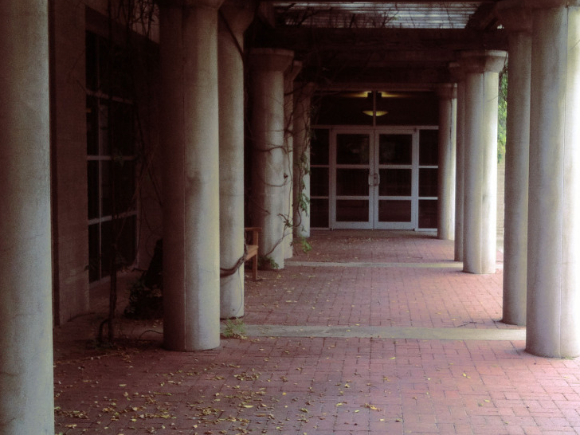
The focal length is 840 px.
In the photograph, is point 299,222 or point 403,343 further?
point 299,222

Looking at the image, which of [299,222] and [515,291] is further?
[299,222]

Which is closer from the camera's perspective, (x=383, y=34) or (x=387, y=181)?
(x=383, y=34)

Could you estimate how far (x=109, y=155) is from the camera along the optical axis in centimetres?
1235

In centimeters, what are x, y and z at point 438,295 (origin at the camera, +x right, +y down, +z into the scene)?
(212, 111, 1187)

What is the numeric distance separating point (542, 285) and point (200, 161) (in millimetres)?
3539

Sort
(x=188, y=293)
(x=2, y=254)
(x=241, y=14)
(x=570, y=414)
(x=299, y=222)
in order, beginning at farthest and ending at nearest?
(x=299, y=222) > (x=241, y=14) > (x=188, y=293) > (x=570, y=414) > (x=2, y=254)

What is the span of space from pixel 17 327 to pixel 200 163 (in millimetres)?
4508

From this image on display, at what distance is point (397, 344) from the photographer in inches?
340

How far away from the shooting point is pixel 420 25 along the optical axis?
14768mm

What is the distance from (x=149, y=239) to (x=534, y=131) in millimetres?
7603

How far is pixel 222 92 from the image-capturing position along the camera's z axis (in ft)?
32.9

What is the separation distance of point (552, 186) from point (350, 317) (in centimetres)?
327

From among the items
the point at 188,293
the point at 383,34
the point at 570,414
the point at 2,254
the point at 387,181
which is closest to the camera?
the point at 2,254

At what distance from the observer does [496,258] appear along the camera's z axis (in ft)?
53.1

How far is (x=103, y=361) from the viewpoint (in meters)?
8.03

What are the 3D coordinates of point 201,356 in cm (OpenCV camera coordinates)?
(-85, 135, 826)

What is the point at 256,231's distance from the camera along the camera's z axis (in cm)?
1337

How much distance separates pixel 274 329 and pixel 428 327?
5.78 feet

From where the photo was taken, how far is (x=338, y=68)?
1725 centimetres

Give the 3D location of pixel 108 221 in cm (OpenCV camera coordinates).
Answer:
(-256, 5, 1228)

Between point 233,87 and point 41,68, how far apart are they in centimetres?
617

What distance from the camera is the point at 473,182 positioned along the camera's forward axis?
1394cm
